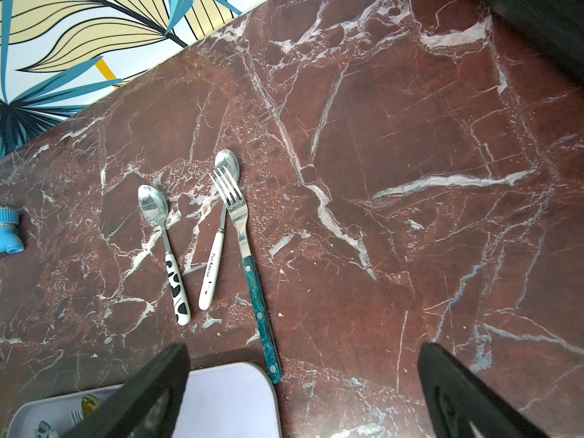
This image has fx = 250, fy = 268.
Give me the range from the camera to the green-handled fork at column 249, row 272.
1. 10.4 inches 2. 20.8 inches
1.
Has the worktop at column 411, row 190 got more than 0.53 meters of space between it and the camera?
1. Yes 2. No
2.
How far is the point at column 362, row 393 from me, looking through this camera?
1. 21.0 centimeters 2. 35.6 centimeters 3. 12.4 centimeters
1.
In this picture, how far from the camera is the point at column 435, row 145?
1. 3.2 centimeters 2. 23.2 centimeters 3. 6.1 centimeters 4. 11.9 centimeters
2.
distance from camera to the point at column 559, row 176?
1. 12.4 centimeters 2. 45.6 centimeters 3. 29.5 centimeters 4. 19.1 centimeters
4.
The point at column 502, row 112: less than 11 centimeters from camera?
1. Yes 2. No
2.
